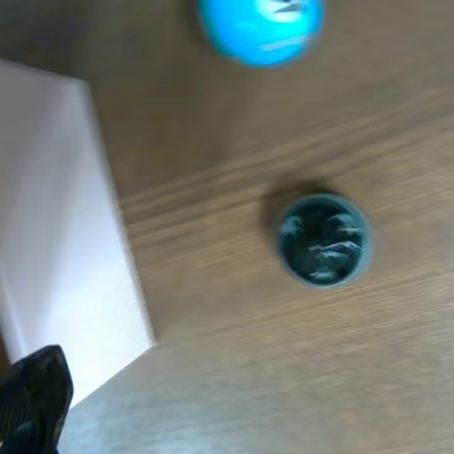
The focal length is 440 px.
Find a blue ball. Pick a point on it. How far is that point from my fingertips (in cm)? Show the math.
Where the fingertips would meet: pixel (278, 370), depth ≈ 9.5 cm
Blue ball: pixel (261, 2), depth ≈ 20.3 cm
Ahead = object depth - fingertip depth = 20.3 - 9.5 = 10.8 cm
Right of the fingertips ≈ -0.8 cm
Down from the fingertips ≈ -13.1 cm
Distance = √(ahead² + right² + down²) = √(10.8² + (-0.8)² + (-13.1)²) = 17.0 cm
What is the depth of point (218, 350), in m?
0.293
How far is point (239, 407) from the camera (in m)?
0.293
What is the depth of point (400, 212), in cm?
25.3
